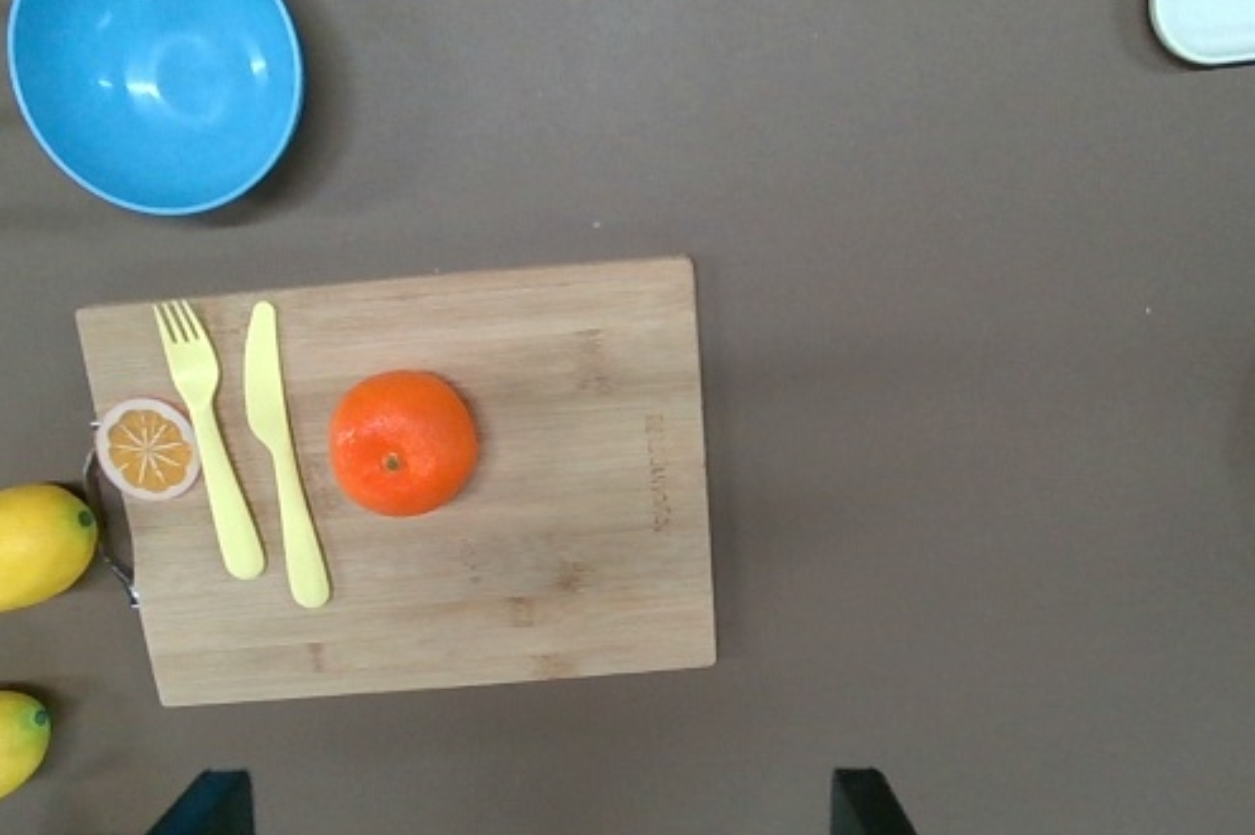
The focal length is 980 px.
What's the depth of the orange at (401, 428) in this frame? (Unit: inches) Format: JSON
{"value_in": 19}
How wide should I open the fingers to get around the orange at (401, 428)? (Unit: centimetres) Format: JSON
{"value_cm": 7}
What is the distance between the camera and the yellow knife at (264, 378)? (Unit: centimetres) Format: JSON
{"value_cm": 53}
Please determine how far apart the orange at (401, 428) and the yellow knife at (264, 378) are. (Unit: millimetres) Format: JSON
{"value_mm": 100}
